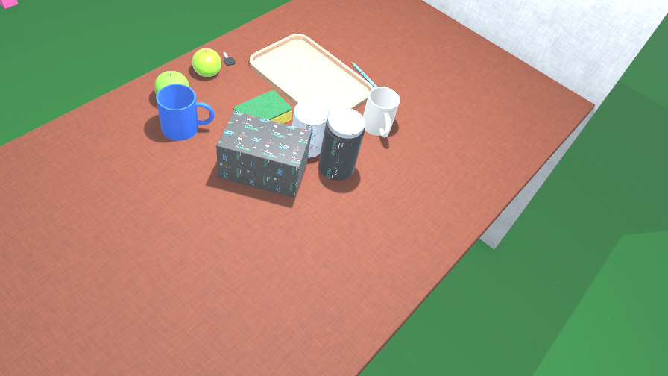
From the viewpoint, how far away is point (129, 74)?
2291 mm

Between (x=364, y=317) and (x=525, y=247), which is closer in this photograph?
(x=364, y=317)

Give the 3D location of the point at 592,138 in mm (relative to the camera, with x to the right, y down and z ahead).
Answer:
(1185, -227, 2463)

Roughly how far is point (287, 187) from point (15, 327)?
52.4cm

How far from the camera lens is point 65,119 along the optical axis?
1.143 metres

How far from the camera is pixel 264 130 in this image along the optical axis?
42.20 inches

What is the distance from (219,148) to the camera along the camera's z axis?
103.5 cm

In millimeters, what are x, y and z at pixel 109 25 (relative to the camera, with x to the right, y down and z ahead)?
(-1027, -744, 2462)

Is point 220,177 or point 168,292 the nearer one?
point 168,292

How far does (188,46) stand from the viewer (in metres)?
2.451

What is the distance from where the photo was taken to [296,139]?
1.069 meters

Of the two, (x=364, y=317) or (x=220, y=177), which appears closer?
(x=364, y=317)

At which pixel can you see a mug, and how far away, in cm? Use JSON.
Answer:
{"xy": [180, 118], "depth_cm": 110.4}

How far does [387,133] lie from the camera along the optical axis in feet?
3.895

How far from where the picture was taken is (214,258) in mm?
995

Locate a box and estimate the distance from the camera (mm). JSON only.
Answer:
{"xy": [263, 154], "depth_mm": 1034}

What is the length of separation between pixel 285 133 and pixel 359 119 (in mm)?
151

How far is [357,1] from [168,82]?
666mm

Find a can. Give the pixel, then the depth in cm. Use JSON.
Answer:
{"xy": [312, 121], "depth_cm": 108.9}

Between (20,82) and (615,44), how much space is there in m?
2.141
